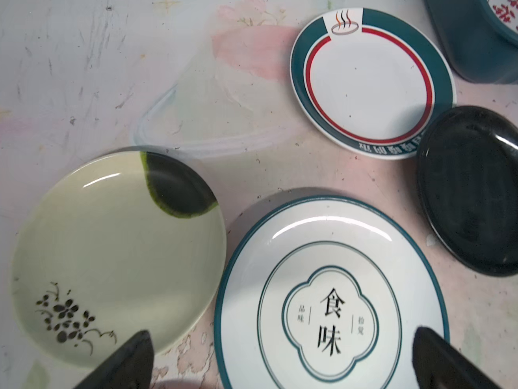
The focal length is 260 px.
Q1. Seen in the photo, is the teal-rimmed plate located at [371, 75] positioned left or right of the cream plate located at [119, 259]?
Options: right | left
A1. right

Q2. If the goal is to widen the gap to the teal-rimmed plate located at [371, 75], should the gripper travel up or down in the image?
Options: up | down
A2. down

